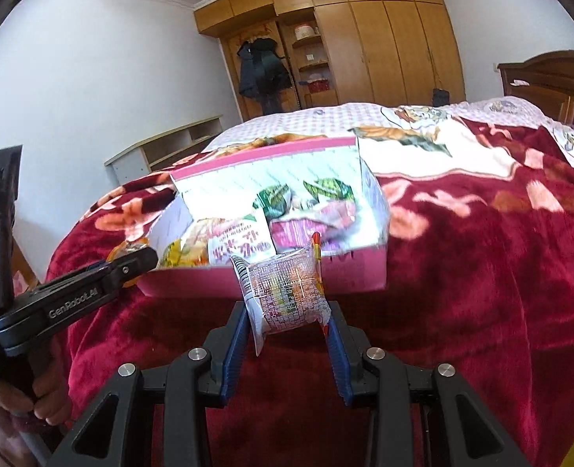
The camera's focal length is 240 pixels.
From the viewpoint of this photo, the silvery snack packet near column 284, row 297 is 0.1 m away.
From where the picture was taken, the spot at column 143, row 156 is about 1.3 m away.
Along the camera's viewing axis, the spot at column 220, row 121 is 2.1 m out.
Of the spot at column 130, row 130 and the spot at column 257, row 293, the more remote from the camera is the spot at column 130, row 130.
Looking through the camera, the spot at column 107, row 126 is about 1.3 m away.
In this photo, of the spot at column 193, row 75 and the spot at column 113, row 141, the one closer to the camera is the spot at column 113, row 141.
